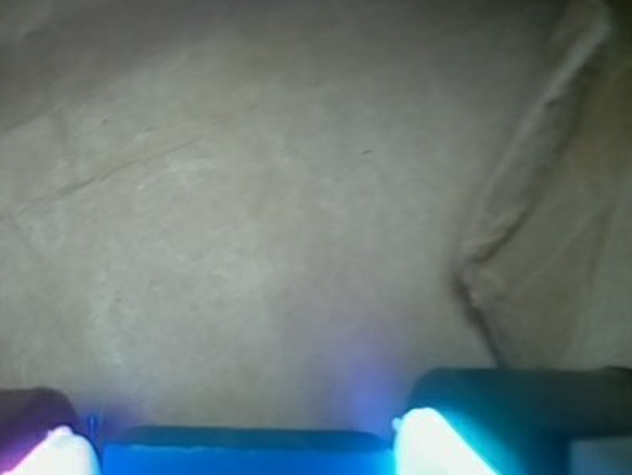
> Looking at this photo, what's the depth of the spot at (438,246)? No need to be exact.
7 centimetres
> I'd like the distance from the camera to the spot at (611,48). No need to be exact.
8 centimetres
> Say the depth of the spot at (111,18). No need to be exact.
7 centimetres
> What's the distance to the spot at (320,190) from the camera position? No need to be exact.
7 centimetres
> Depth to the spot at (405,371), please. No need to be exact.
7 centimetres
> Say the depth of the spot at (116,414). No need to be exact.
7 centimetres
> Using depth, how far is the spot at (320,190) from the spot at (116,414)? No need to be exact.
4 centimetres
